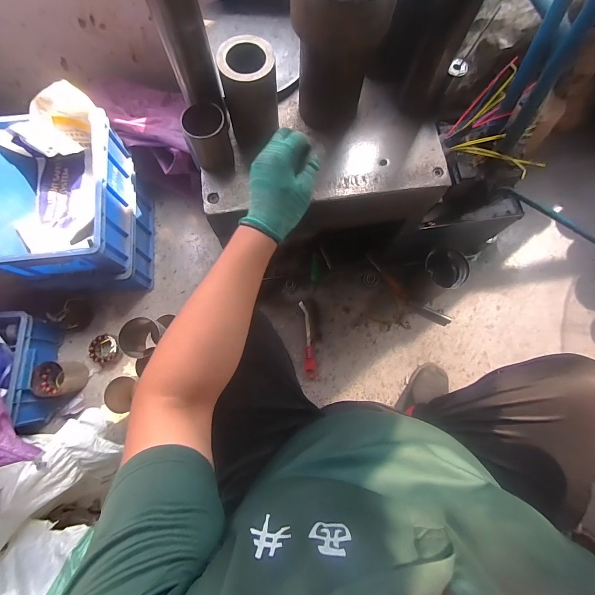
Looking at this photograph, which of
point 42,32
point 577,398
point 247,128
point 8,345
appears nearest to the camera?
point 577,398

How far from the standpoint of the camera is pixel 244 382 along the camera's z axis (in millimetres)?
443

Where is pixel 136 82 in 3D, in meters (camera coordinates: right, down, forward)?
(-0.549, -0.731, 1.029)

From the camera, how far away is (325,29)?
1.402 feet

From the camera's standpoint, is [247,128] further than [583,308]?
No

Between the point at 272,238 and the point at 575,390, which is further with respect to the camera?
the point at 575,390

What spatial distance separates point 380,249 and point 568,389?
0.581 meters

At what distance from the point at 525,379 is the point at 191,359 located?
51.2cm

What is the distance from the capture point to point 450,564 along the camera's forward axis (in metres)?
0.204

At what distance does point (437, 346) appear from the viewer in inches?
36.64

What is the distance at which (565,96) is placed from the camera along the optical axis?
939 mm

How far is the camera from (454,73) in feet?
1.774

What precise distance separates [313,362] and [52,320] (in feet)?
2.464

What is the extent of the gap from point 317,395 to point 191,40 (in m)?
0.826

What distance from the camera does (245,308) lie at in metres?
0.397

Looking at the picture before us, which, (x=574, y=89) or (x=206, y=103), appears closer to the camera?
(x=206, y=103)

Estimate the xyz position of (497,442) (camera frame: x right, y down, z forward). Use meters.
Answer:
(0.317, 0.231, 0.480)

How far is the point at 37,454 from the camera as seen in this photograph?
0.392m

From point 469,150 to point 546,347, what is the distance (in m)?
0.661

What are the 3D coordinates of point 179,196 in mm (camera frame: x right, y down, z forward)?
(-410, -354, 1057)

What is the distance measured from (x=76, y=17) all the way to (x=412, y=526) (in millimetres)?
1354

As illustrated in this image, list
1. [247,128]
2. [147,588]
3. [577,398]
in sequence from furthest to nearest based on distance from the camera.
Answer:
[247,128] > [577,398] > [147,588]

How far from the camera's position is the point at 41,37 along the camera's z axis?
88.3 cm
